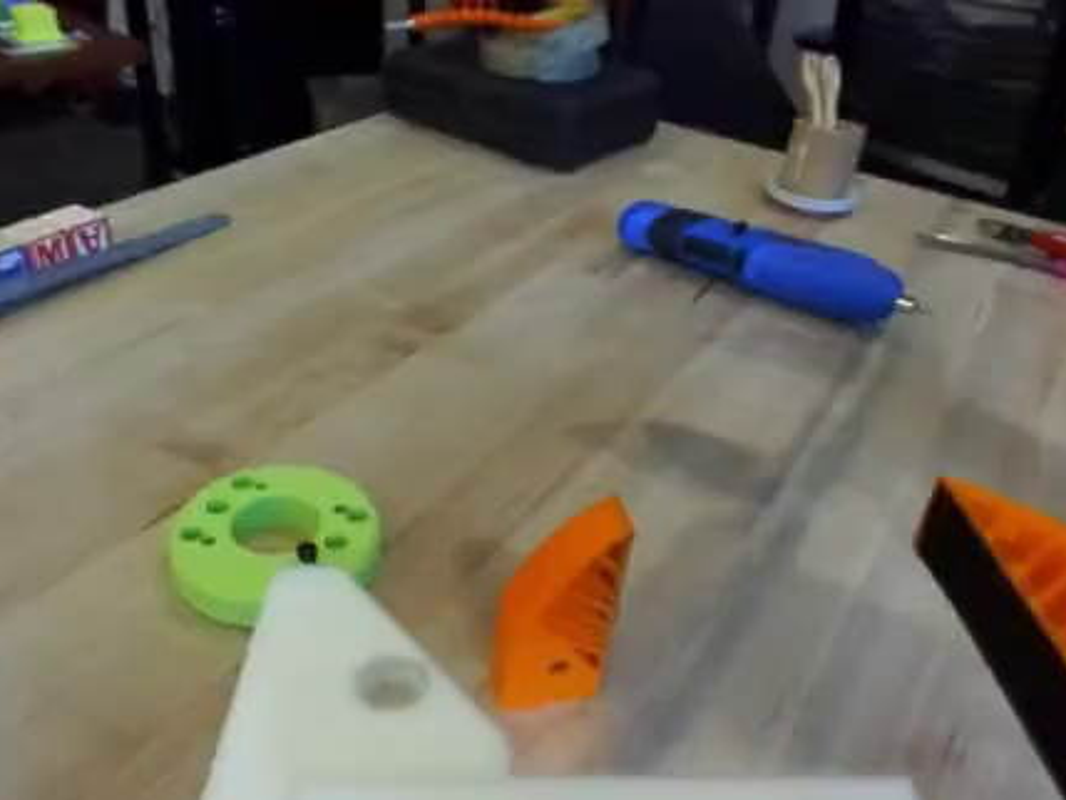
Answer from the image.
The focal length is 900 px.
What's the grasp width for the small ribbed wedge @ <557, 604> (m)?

0.043

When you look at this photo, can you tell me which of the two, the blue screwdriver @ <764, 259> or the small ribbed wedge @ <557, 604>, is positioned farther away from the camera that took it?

blue screwdriver

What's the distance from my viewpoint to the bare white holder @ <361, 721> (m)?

0.103

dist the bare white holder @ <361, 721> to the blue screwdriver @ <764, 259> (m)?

0.577

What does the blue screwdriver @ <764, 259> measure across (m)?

0.044

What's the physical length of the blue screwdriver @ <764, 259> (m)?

0.220

